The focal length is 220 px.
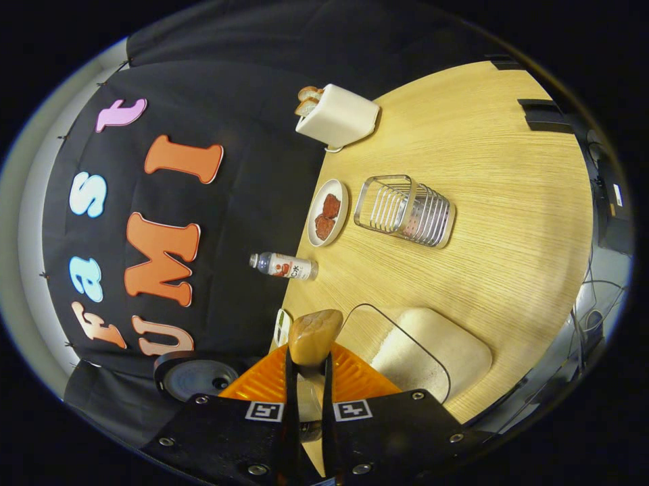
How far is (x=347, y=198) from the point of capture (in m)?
0.533

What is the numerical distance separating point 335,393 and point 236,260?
2.532 feet

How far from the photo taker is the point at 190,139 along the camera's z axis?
584mm

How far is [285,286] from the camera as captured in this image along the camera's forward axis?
0.872 meters

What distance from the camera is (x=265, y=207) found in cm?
76.6

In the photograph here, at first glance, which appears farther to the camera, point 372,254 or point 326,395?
point 372,254

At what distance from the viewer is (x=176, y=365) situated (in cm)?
29.5

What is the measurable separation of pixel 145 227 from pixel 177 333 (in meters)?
0.549

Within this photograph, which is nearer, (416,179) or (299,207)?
(416,179)

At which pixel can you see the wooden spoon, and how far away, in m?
[314, 335], 0.102 m

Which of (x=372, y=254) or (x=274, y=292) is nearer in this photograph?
(x=372, y=254)

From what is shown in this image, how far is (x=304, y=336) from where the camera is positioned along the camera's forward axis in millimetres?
101

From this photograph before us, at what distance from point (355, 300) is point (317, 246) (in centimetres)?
23.4

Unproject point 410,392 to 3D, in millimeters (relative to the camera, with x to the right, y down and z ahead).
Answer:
(38, 71, 64)

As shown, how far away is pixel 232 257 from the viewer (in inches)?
29.85

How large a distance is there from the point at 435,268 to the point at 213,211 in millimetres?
715

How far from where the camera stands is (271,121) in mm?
684

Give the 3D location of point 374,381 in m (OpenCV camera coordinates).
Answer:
(0.027, 0.076, 0.083)
